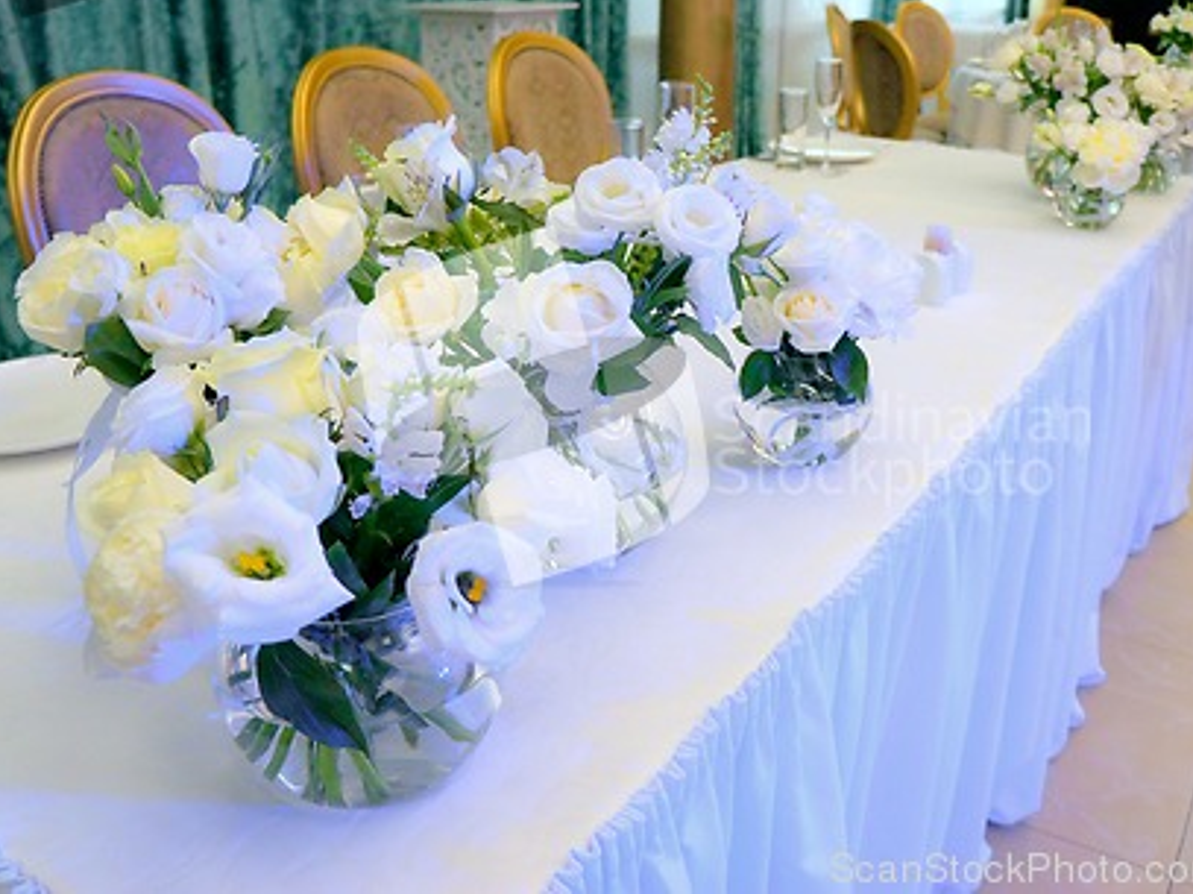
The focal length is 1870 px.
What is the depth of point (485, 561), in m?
1.299
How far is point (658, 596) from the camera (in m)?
1.595
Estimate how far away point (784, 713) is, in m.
1.560
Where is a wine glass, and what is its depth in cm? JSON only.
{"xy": [828, 104], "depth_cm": 301.8}
